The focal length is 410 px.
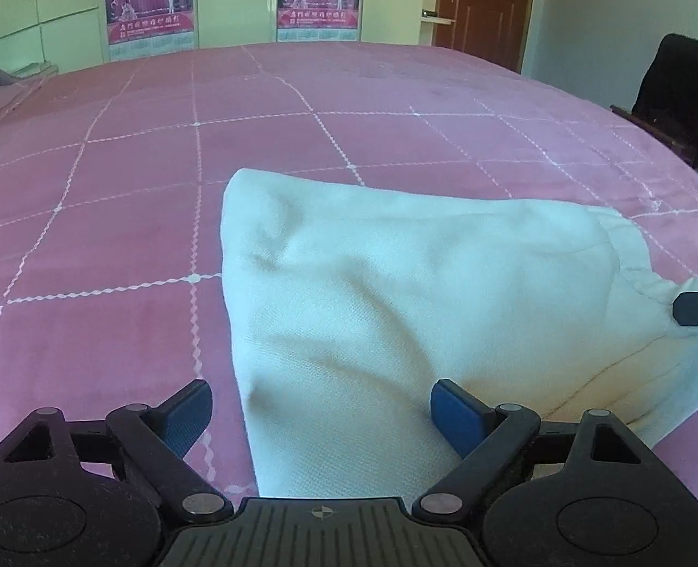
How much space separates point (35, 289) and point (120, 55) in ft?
5.456

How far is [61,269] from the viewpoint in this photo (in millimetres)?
280

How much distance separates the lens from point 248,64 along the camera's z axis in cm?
86.4

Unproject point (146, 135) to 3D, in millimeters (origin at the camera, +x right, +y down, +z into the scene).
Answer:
(-270, -203, 486)

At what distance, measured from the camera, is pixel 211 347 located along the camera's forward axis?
236mm

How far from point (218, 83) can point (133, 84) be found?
0.226 m

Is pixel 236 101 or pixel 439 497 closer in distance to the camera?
pixel 439 497

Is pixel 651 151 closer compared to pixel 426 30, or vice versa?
pixel 651 151

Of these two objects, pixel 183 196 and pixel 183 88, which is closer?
pixel 183 196

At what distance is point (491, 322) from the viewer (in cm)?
21.6

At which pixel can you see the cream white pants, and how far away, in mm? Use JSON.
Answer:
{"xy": [421, 305], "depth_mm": 224}

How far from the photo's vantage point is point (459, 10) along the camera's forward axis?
2263 millimetres

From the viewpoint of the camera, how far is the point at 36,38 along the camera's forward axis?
1138mm

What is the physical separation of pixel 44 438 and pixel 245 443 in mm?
120

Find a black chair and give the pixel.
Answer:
[687, 93]

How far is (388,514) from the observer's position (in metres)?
0.061

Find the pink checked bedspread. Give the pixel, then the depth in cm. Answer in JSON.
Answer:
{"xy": [106, 218], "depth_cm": 34.3}

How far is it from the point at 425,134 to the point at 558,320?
413mm

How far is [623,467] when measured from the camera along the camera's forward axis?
6.5 centimetres

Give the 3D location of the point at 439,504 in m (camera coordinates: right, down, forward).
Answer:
(0.016, 0.038, 0.063)
